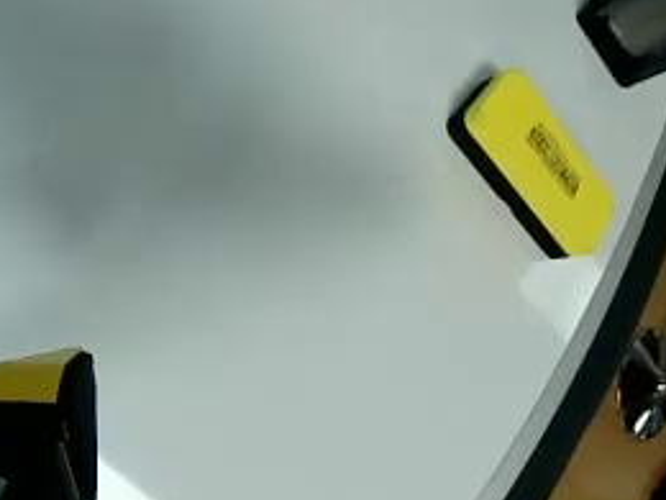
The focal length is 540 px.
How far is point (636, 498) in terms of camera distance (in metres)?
1.468

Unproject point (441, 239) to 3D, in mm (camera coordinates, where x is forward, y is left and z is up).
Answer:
(269, -55, 5)

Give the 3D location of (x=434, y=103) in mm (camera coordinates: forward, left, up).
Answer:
(275, -53, 77)

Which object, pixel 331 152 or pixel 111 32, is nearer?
pixel 111 32

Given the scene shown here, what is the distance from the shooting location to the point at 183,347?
0.691ft

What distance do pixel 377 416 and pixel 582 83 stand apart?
262mm

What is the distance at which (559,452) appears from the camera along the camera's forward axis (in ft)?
0.966

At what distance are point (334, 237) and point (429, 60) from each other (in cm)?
11.4

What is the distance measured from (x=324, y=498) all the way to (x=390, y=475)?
0.115ft

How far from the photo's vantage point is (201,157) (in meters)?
0.220

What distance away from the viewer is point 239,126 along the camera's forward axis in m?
0.228

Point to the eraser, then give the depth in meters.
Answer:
(539,160), 0.272 meters

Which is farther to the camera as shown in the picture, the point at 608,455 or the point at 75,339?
the point at 608,455

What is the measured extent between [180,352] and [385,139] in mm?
139

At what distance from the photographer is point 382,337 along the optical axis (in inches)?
9.82

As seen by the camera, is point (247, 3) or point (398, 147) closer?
point (247, 3)

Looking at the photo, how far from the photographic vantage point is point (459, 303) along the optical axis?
0.886 feet

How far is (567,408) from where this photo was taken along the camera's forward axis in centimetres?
30.0
